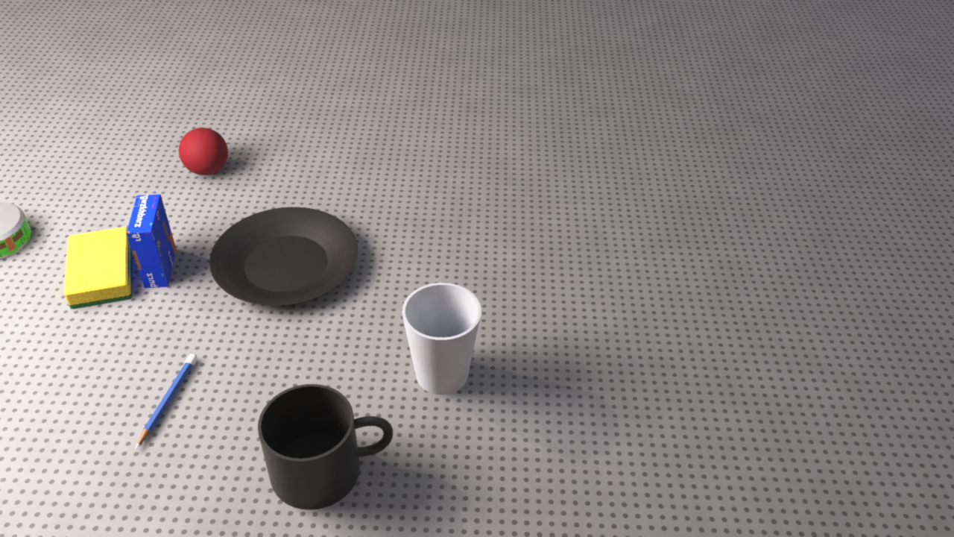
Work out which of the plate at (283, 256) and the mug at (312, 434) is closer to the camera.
The mug, by the look of it.
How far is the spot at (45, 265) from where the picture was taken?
Close to 109.7 cm.
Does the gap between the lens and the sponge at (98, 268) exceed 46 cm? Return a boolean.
True
